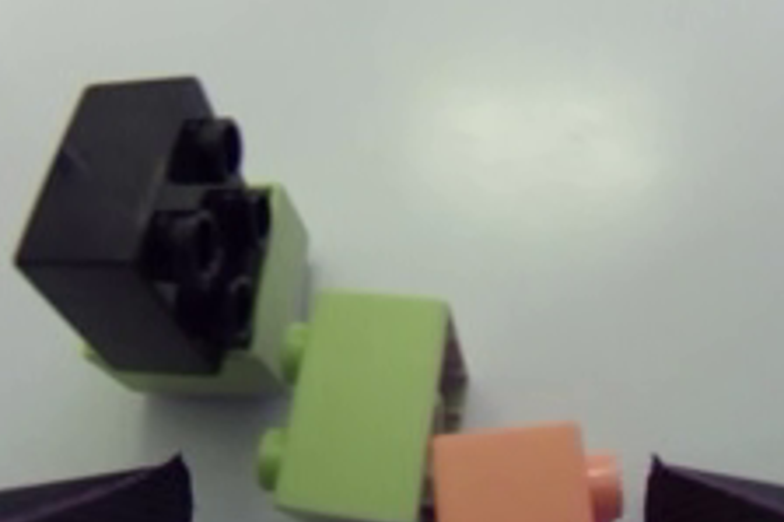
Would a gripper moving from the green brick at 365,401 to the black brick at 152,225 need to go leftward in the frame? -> yes
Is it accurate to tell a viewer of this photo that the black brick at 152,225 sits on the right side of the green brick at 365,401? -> no
